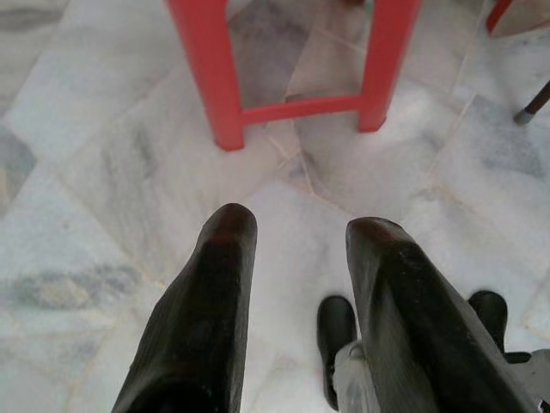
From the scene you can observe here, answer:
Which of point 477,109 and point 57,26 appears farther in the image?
point 57,26

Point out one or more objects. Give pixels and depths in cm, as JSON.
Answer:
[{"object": "marble floor", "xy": [111, 173], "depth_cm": 72.1}]

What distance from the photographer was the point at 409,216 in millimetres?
678

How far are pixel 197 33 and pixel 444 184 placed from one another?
0.54 m

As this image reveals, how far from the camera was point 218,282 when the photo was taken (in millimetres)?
65

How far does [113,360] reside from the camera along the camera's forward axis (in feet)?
2.17

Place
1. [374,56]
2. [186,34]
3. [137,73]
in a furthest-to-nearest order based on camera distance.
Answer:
[137,73]
[374,56]
[186,34]

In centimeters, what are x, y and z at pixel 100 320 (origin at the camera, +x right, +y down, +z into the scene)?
(-35.0, 22.5, 67.5)

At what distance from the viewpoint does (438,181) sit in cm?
68.7

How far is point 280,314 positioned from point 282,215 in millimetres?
188

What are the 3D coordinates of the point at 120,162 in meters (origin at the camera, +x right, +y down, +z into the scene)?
(-0.330, -0.091, 0.724)

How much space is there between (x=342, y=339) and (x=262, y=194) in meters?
0.31

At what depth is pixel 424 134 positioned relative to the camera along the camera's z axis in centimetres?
70.4

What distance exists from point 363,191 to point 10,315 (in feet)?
2.45

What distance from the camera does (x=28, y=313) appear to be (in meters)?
0.69

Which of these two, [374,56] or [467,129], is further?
[467,129]

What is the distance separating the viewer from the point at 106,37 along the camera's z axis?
0.80 metres

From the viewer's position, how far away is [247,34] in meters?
0.75
